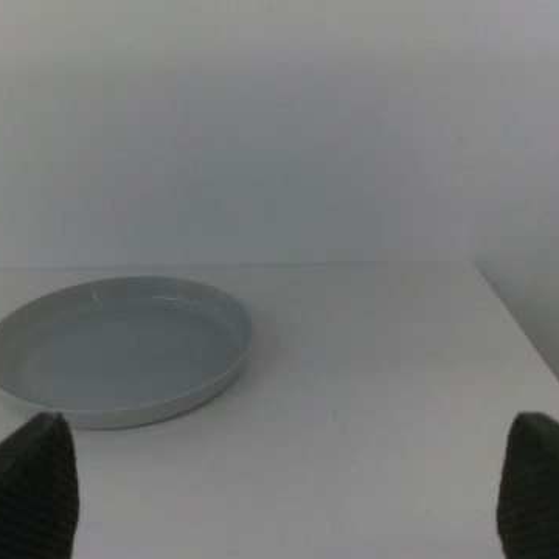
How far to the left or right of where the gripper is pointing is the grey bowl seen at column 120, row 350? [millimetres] 102 millimetres to the left
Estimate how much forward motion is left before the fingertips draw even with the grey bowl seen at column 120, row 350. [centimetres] ~36.2 centimetres
